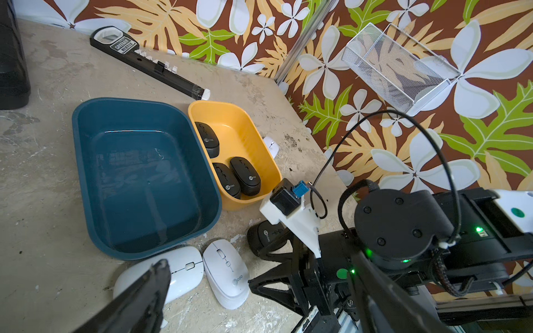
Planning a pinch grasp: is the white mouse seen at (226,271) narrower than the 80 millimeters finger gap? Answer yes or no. yes
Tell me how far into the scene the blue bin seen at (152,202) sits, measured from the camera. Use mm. 309 millimeters
